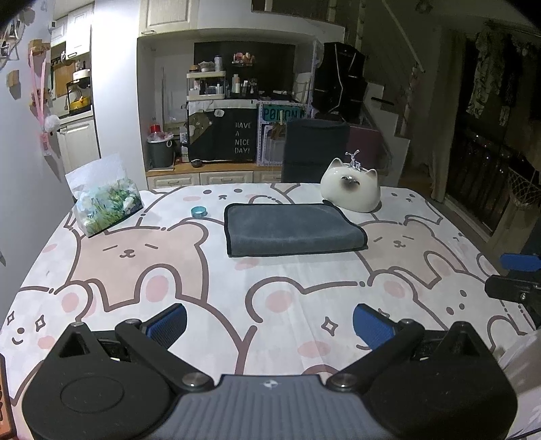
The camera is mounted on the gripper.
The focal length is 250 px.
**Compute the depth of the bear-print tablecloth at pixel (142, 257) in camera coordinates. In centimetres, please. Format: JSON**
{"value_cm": 46.6}

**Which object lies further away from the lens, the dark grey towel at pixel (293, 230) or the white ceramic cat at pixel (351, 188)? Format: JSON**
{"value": "white ceramic cat"}

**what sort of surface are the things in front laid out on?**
a table with a patterned white cover

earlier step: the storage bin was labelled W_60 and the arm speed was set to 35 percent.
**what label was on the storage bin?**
the storage bin was labelled W_60.

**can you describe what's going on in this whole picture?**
a black two-fingered gripper is held open over a table in a home, with a folded dark cloth lying flat in the middle. a soft-looking pack with green on it sits to the left and a rounded white object with a face sits near the back. behind the table there's a kitchen area with white cabinets and shelves.

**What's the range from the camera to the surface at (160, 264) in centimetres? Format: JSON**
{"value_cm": 45.5}

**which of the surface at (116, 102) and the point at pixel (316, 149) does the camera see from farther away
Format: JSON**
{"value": "surface at (116, 102)"}

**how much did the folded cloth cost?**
i can't tell what it cost from a photo.

